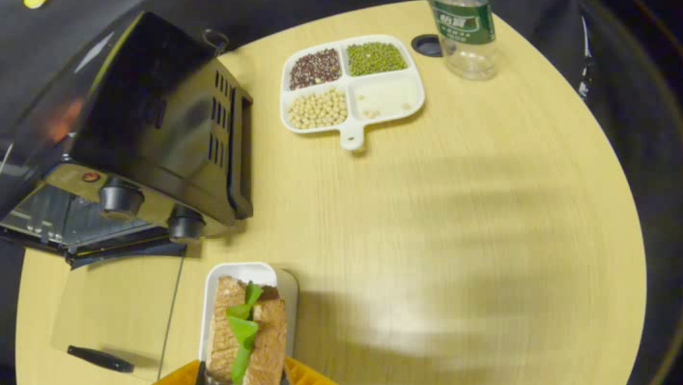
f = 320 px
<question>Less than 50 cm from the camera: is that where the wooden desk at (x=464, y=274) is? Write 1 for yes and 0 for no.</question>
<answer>1</answer>
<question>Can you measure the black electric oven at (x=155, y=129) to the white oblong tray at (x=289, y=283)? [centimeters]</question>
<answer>17.6 cm</answer>
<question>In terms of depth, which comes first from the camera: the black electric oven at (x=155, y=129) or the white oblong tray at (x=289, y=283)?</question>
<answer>the black electric oven</answer>
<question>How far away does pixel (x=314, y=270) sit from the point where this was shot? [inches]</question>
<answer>10.2 in</answer>
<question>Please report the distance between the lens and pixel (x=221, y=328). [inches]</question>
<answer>4.7 in</answer>
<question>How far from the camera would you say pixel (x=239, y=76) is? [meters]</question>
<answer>0.416 m</answer>
